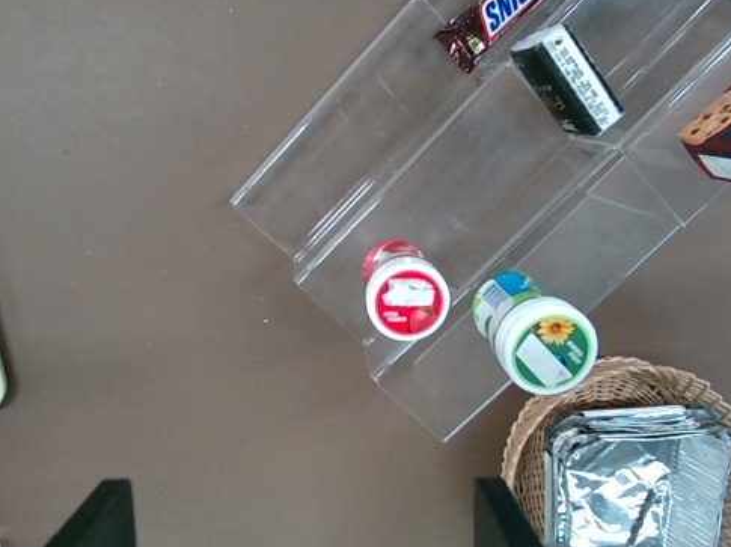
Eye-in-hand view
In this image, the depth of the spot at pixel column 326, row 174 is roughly 52.5 centimetres.
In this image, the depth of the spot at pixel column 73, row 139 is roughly 50.2 centimetres.
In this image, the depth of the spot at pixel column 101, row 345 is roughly 55.3 centimetres.
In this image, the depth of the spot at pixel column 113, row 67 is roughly 48.9 centimetres.
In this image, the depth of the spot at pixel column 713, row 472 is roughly 54.2 centimetres.
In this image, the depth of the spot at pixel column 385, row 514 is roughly 62.4 centimetres.
